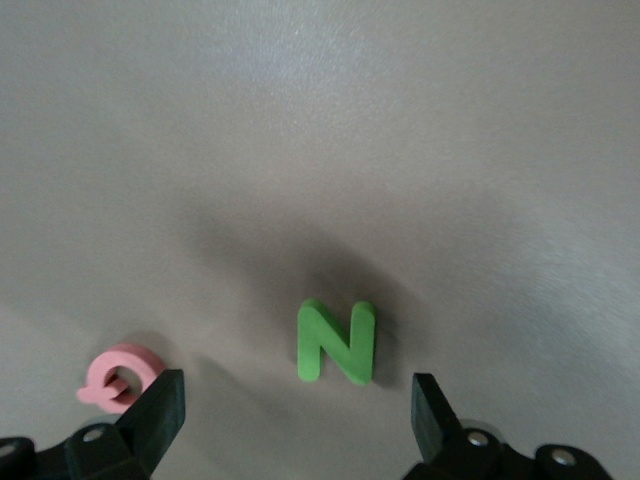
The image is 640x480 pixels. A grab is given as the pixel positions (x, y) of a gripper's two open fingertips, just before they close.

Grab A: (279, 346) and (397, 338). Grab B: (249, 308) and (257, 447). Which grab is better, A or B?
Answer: A

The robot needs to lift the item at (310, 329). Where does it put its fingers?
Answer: [[272, 335], [402, 342]]

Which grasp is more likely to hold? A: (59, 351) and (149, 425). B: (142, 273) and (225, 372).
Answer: A

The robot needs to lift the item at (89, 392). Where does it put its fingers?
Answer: [[83, 338], [153, 409]]

